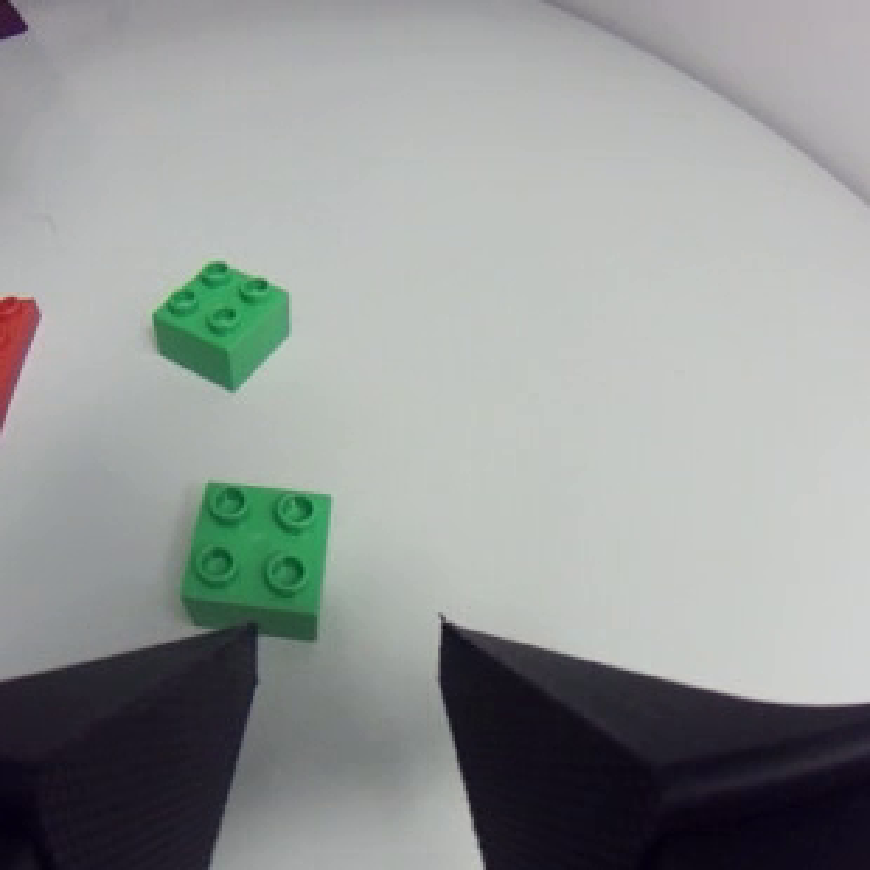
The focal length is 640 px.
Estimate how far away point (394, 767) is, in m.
0.137
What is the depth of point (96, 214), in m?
0.248
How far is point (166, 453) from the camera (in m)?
0.181
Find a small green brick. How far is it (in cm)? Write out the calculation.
Position in the image: (253, 573)
Opposite edges: (189, 551), (323, 568)
Apparent size = sqrt((323 - 189)^2 + (568 - 551)^2) = 135 px
True size: about 3.1 cm
Distance = focal length * true size / apparent size = 640 * 3.1 / 135 = 14.7 cm
